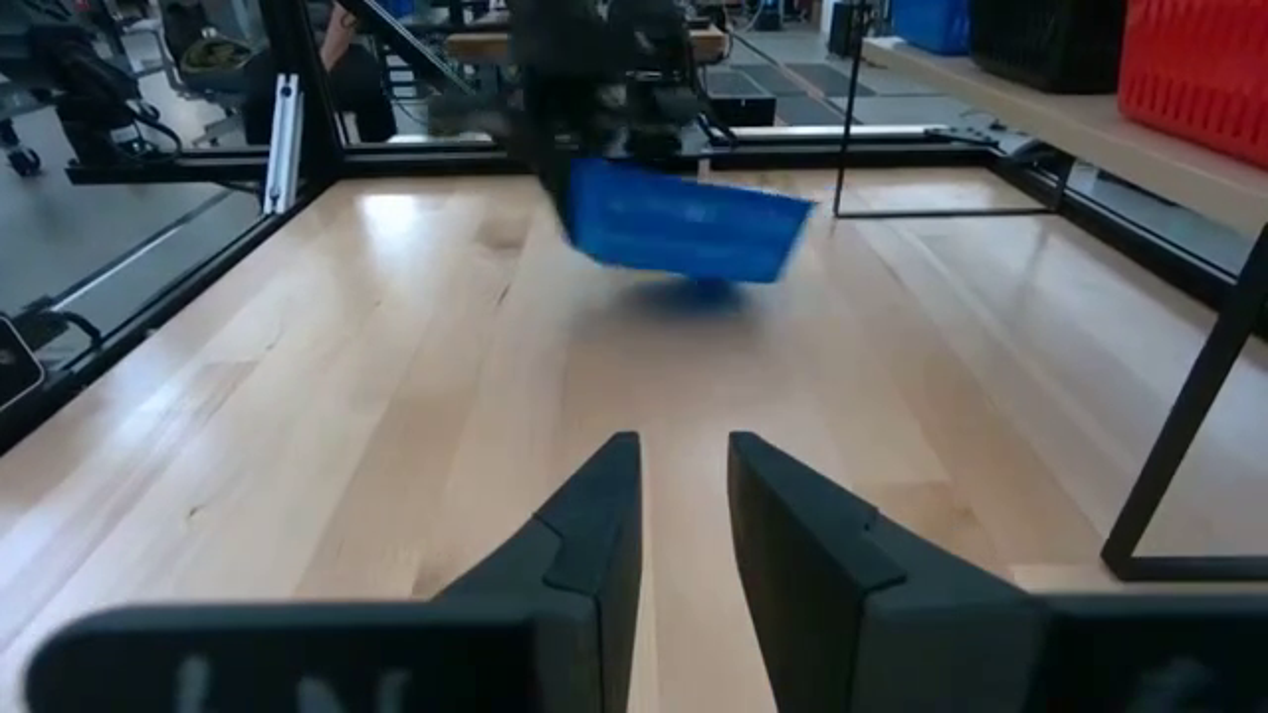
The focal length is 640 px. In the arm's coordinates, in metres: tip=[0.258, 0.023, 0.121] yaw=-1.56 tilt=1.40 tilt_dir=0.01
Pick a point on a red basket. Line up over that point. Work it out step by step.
Red basket: at (1195, 42)
Going straight down, the gripper lands: below the image
Offset right in the image ~ 0.194 m
Offset up in the image ~ 0.171 m
Image right, in the arm's axes = (cos(yaw), sin(yaw)) = (cos(-1.56), sin(-1.56)) = (0.011, -1.000)
Image up, in the arm's axes = (-sin(yaw), cos(yaw)) = (1.000, 0.011)
Move = offset right * image right + offset up * image up = 0.194 * (0.011, -1.000) + 0.171 * (1.000, 0.011) = (0.173, -0.192) m
Target = tip + move = (0.258, 0.023) + (0.173, -0.192) = (0.431, -0.169) m
Length of the move = sqrt(0.173**2 + (-0.192)**2) = 0.258 m
Lined up to begin with (within 0.02 m)? 0.258 >= 0.02, so no
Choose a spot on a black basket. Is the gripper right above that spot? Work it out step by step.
Black basket: at (1045, 42)
Going straight down, the gripper lands: below the image
Offset right in the image ~ 0.198 m
Offset up in the image ~ 0.271 m
Image right, in the arm's axes = (cos(yaw), sin(yaw)) = (cos(-1.56), sin(-1.56)) = (0.011, -1.000)
Image up, in the arm's axes = (-sin(yaw), cos(yaw)) = (1.000, 0.011)
Move = offset right * image right + offset up * image up = 0.198 * (0.011, -1.000) + 0.271 * (1.000, 0.011) = (0.273, -0.195) m
Target = tip + move = (0.258, 0.023) + (0.273, -0.195) = (0.531, -0.172) m
Length of the move = sqrt(0.273**2 + (-0.195)**2) = 0.335 m
Lined up (within 0.02 m)? 0.335 >= 0.02, so no
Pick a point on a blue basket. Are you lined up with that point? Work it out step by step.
Blue basket: at (666, 224)
Going straight down, the gripper lands: below the image
Offset right in the image ~ 0.009 m
Offset up in the image ~ 0.314 m
Image right, in the arm's axes = (cos(yaw), sin(yaw)) = (cos(-1.56), sin(-1.56)) = (0.011, -1.000)
Image up, in the arm's axes = (-sin(yaw), cos(yaw)) = (1.000, 0.011)
Move = offset right * image right + offset up * image up = 0.009 * (0.011, -1.000) + 0.314 * (1.000, 0.011) = (0.314, -0.006) m
Target = tip + move = (0.258, 0.023) + (0.314, -0.006) = (0.572, 0.017) m
Length of the move = sqrt(0.314**2 + (-0.006)**2) = 0.314 m
Lined up (within 0.02 m)? 0.314 >= 0.02, so no
